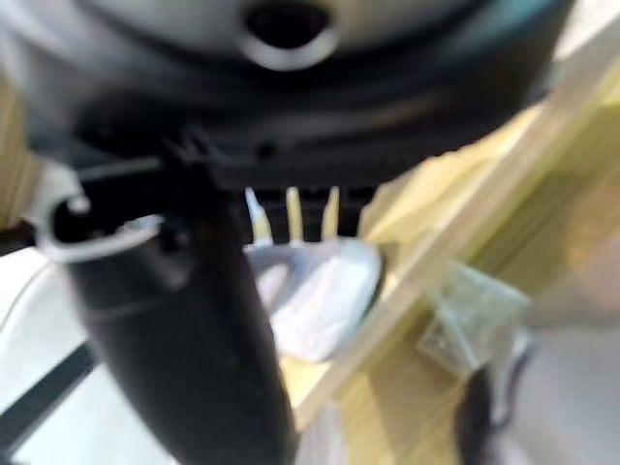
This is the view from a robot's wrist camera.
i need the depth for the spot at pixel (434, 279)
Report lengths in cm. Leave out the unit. 14
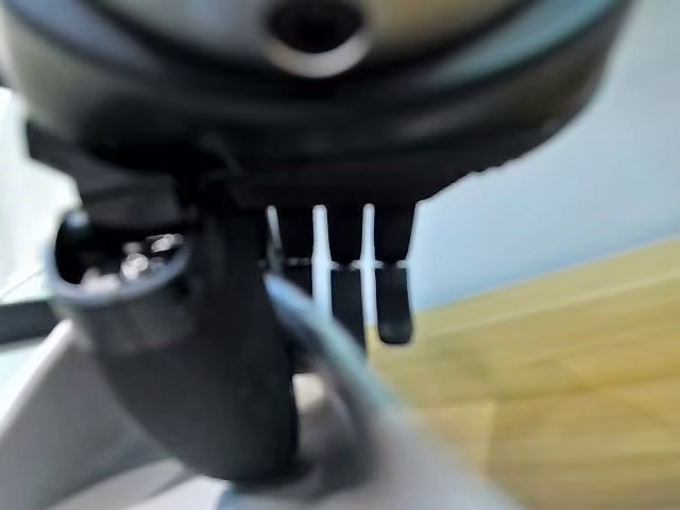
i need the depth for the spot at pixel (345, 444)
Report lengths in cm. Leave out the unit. 8
